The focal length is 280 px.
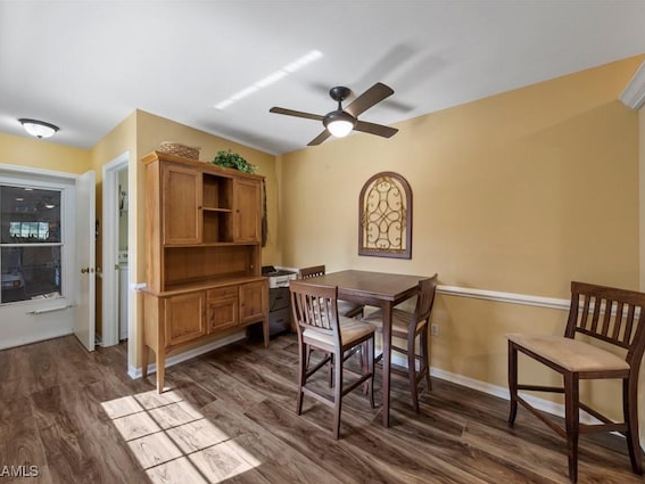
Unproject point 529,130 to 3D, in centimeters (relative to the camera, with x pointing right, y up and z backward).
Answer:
(165, 88, -220)

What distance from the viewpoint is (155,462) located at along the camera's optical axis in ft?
5.43

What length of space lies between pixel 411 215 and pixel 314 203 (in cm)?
136

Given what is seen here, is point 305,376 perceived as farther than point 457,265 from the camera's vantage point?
No

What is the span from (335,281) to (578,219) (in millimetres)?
1877

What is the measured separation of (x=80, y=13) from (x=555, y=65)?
2989mm

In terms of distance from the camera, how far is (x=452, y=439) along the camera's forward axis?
1842mm

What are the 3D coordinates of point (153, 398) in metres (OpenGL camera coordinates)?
(-1.40, -1.29, -2.32)

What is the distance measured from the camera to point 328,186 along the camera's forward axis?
11.6 feet

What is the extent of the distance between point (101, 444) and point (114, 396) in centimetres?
62

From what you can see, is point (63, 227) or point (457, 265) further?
point (63, 227)

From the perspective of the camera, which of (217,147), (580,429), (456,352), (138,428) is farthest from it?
(217,147)

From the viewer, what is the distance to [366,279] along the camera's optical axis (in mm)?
2583

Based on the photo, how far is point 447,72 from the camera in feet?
6.71

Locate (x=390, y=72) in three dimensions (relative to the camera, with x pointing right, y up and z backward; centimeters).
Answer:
(51, 125, -206)

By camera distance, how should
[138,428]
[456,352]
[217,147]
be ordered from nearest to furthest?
1. [138,428]
2. [456,352]
3. [217,147]

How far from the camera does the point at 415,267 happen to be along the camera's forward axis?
2805 mm

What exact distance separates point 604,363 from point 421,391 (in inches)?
50.2

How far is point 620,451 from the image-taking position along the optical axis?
5.66ft

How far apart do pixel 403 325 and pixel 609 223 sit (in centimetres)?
159

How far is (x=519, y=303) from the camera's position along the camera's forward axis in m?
2.24

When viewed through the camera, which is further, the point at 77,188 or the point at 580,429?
the point at 77,188

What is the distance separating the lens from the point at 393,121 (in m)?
2.88
